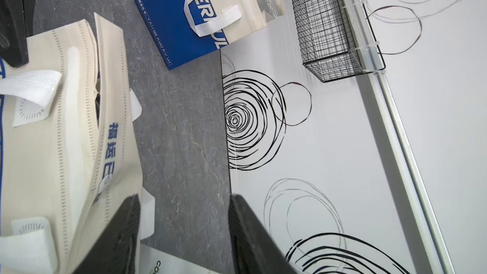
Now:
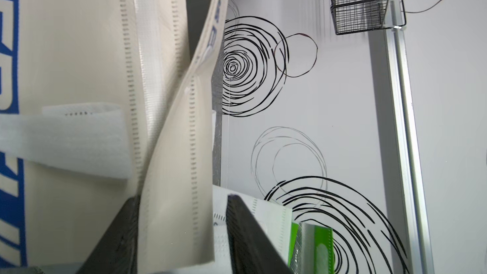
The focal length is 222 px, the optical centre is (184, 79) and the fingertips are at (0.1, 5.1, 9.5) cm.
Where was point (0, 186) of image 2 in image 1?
out of view
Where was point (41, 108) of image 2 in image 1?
[11, 221]
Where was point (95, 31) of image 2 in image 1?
[47, 166]
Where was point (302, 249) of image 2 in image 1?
out of view
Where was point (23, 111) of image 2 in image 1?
[1, 224]
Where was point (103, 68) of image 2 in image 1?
[50, 191]
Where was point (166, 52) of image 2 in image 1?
[87, 175]
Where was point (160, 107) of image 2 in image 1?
[80, 218]
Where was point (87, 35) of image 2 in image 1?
[42, 169]
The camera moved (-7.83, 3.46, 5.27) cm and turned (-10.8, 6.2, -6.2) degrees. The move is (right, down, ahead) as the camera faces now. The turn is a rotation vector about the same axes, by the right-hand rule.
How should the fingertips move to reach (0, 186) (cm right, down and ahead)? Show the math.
Same point in image 1: out of view, so can't triangulate
Depth by eye ≈ 10.2 cm
Right of the camera ≈ -8.5 cm
Down from the camera ≈ 4.6 cm
From the fingertips = (right, down, depth) - fingertips = (-8.5, 4.6, 10.2) - (0.1, 5.1, 9.5) = (-8.6, -0.5, 0.7) cm
Between the fingers? no
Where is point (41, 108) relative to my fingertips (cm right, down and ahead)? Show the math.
Same point in image 1: (11, 221)
Lens distortion: small
With the camera's turn undone = (11, 221) rotated by (10.8, -6.2, 6.2) degrees = (-25, 158)
Disparity in x = -25 - 41 = -66 px
Pixels from centre = -25 - 184 = -209 px
Depth = (focal length · move right - pixels from centre · move ahead) / disparity = (222 · (-7.83) - (-209) · 5.27) / (-66) = (-1738.26 - (-1101.43)) / (-66) = -636.83 / (-66) = 9.6 cm
Right of the camera = (x - centre x) · depth / focal length = (41 - 184) · 9.6 / 222 = -6.2 cm
Down from the camera = (y - centre y) · depth / focal length = (108 - 79) · 9.6 / 222 = 1.3 cm
From the fingertips = (right, down, depth) - fingertips = (-6.2, 1.3, 9.6) - (0.1, 5.1, 9.5) = (-6.3, -3.8, 0.1) cm
Between the fingers? no
